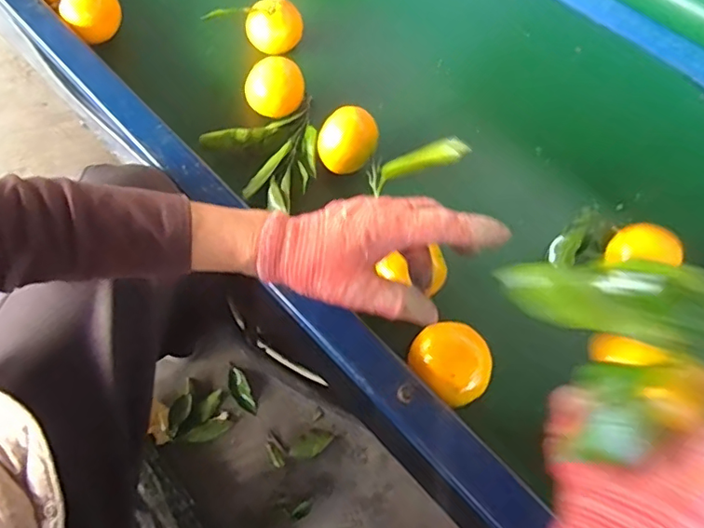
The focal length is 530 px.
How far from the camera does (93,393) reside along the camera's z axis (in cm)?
41.8

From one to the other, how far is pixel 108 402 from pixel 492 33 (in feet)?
1.894

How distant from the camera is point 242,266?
1.198ft

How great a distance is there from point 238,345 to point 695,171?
2.156 feet

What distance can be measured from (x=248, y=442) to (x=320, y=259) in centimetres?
56.0

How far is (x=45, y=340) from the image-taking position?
408mm

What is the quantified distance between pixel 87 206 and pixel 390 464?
63.3 cm

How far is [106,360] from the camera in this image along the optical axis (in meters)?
0.419

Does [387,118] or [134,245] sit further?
[387,118]

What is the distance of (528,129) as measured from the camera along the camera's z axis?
23.31 inches

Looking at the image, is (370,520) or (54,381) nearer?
(54,381)

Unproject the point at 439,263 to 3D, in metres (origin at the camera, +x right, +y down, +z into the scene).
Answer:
(0.075, -0.003, 0.483)

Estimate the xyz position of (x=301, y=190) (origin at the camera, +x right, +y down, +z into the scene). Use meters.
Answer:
(-0.052, -0.075, 0.522)

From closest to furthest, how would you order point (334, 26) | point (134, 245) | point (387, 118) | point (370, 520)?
point (134, 245) < point (387, 118) < point (334, 26) < point (370, 520)

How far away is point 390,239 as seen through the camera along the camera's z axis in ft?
1.176

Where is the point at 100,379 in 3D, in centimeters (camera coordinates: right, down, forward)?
(-20.2, 9.1, 42.0)

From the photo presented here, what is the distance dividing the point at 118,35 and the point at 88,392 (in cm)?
42.8

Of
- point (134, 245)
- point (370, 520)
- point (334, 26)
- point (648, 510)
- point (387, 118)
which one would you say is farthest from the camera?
point (370, 520)

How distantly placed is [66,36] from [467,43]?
1.549 ft

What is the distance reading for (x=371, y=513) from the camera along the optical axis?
807mm

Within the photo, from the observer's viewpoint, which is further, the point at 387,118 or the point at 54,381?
the point at 387,118

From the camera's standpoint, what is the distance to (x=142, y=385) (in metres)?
0.452

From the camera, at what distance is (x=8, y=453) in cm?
37.4
